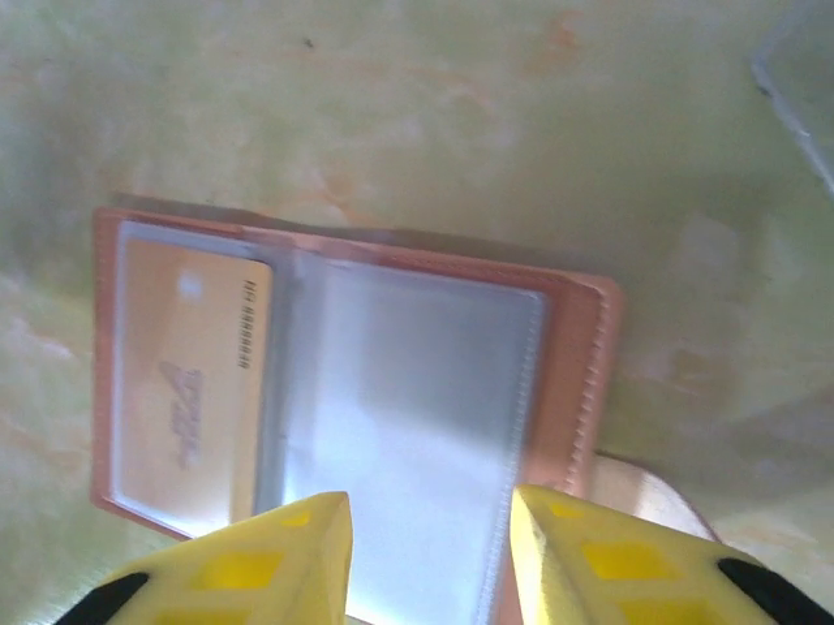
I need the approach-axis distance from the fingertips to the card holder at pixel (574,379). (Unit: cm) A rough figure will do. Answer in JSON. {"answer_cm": 3}
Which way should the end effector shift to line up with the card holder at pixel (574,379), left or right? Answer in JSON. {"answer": "right"}
